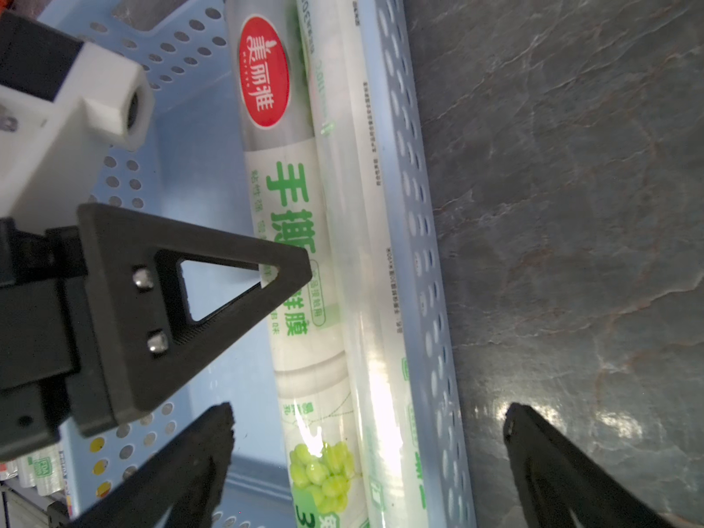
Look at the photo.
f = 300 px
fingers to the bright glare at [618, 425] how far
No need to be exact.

122 mm.

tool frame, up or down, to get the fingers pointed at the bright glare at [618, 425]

Down.

